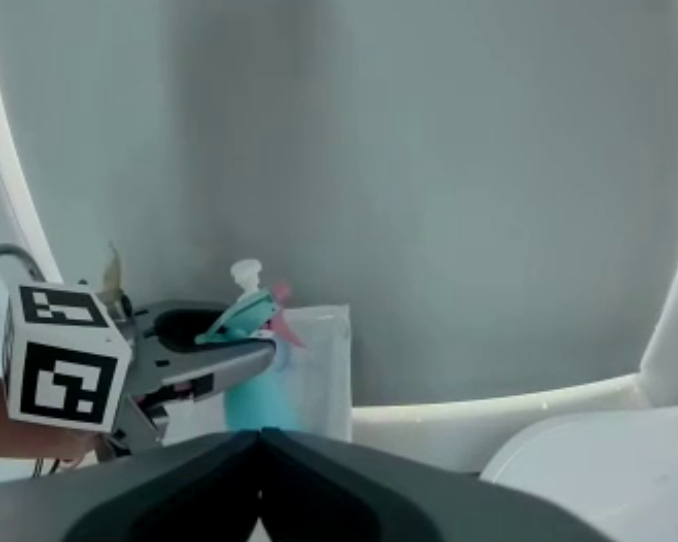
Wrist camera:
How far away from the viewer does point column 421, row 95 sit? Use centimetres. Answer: 47.2 centimetres
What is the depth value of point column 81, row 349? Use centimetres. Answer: 12.3 centimetres
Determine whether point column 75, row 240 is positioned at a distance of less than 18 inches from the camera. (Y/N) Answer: N
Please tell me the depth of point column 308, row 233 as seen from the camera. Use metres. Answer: 0.580 metres
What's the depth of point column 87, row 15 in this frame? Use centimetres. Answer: 36.6 centimetres
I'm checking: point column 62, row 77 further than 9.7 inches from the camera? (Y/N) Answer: Y
